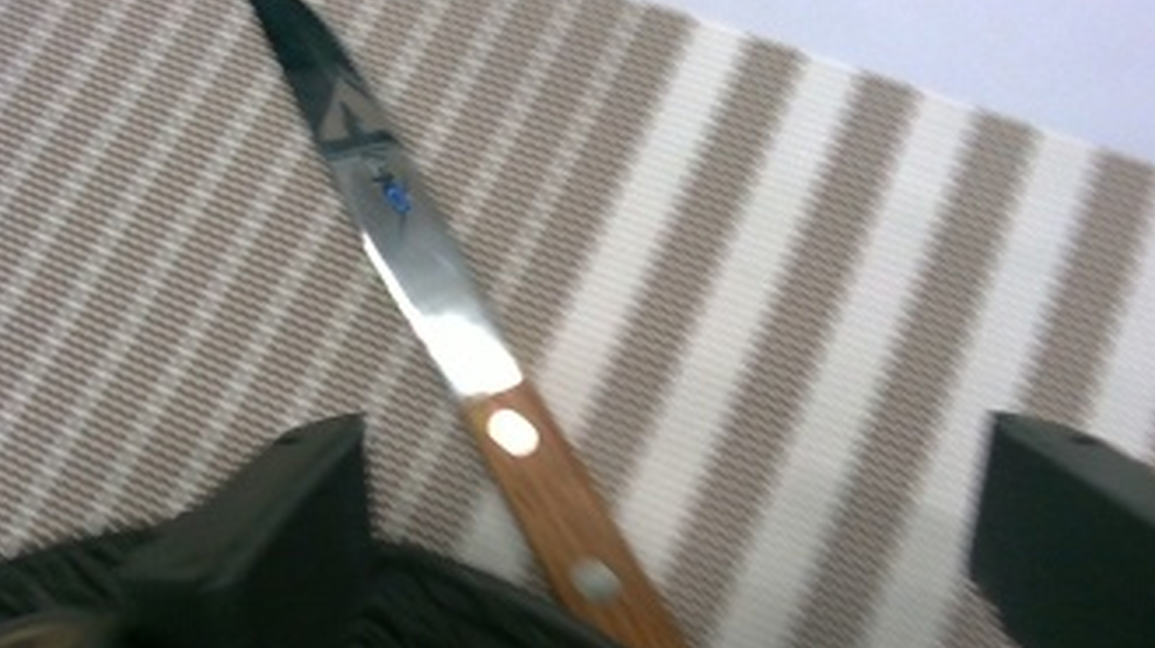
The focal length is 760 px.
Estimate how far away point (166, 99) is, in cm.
15.6
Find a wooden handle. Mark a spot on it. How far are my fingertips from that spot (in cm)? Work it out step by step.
Where the fingertips would meet: at (660, 453), depth ≈ 11.2 cm
Wooden handle: at (600, 579), depth ≈ 12.8 cm
Ahead = object depth − fingertip depth = 12.8 − 11.2 = 1.6 cm
Right of the fingertips ≈ -0.9 cm
Down from the fingertips ≈ 2.2 cm
Straight-line distance = √(ahead² + right² + down²) = √(1.6² + (-0.9)² + 2.2²) = 2.9 cm
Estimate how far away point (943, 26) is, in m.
0.150
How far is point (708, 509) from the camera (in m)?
0.131
